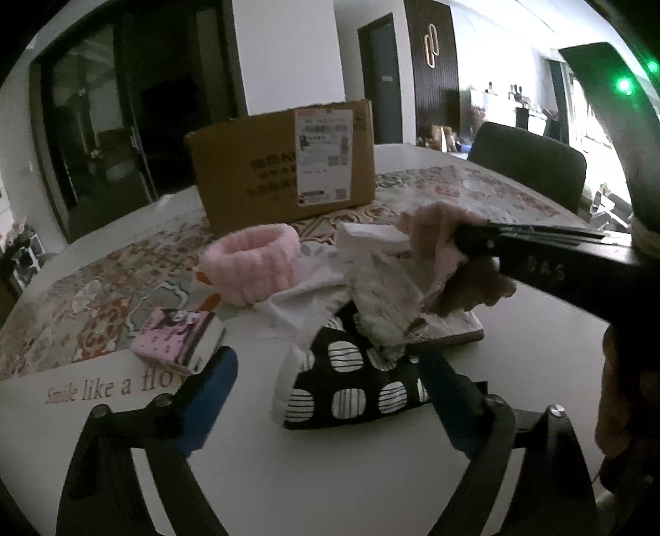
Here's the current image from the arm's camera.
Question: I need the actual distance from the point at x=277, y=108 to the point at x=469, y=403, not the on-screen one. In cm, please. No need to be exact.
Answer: 158

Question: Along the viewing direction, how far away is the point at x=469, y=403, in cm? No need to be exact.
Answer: 7

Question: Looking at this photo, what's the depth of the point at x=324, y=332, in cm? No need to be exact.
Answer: 13

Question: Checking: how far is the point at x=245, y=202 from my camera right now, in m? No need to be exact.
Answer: 0.29

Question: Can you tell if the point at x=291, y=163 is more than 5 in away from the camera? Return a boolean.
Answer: true

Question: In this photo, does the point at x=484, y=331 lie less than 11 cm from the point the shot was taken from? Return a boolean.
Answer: false

